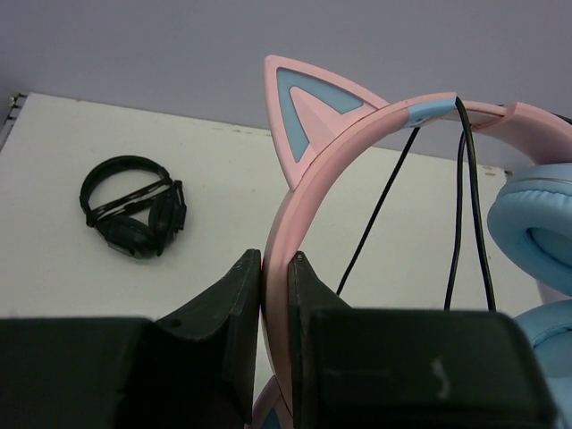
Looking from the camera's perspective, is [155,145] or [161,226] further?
[155,145]

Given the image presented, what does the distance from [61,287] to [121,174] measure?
22.1 centimetres

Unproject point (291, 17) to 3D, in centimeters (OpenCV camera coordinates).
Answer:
(0.5, -31.9, 54.9)

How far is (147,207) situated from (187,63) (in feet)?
0.886

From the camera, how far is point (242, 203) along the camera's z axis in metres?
0.689

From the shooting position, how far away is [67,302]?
54.6 cm

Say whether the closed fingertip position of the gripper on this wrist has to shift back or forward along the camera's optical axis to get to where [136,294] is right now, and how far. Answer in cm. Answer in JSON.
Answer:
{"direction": "forward", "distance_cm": 42.5}

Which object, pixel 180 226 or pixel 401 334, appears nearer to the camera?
pixel 401 334

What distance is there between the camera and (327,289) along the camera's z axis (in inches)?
3.86

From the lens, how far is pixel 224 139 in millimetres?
743

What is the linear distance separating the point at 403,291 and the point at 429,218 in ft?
0.627

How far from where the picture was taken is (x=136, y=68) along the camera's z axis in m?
0.638

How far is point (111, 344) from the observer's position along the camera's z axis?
0.033 meters

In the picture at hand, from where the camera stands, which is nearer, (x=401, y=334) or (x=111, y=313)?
(x=401, y=334)

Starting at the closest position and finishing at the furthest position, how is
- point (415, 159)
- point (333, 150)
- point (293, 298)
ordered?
1. point (293, 298)
2. point (333, 150)
3. point (415, 159)

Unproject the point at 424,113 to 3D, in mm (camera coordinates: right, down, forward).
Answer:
(56, -44, 144)

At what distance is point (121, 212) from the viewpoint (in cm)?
59.7

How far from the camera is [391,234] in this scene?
0.733 meters

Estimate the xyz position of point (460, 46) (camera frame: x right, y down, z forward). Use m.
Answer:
(0.294, -0.294, 0.589)

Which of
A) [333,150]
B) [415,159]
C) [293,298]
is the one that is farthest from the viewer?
[415,159]

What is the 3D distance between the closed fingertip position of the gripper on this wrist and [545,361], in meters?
0.137

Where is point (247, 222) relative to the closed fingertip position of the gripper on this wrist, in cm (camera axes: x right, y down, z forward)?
(-7.3, -1.1, 52.4)

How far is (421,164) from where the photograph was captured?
2.749 feet

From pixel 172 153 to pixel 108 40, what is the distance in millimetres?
218

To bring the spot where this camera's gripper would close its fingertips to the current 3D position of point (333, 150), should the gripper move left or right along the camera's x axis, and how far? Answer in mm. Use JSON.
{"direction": "right", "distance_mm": 23}

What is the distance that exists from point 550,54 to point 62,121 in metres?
0.906

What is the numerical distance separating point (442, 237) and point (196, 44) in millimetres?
622
